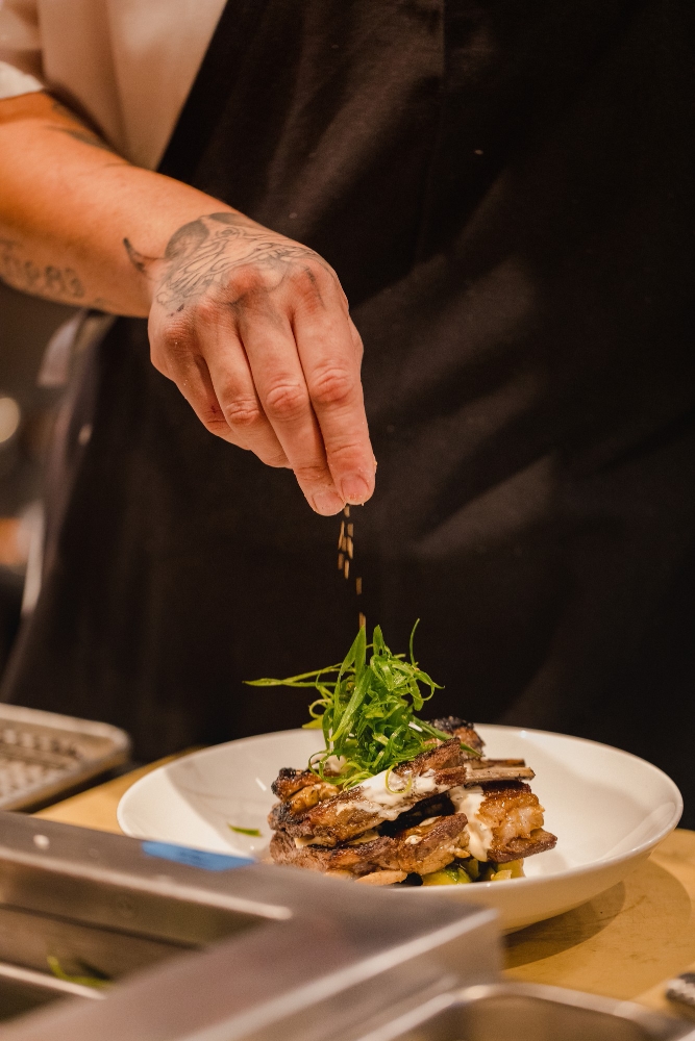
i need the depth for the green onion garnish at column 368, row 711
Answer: 73.7 centimetres
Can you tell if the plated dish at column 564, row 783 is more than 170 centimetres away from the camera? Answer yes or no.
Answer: no
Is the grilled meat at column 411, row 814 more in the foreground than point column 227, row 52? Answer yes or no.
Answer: yes
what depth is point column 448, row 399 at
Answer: 91.7 centimetres
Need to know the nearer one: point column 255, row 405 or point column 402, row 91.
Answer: point column 255, row 405
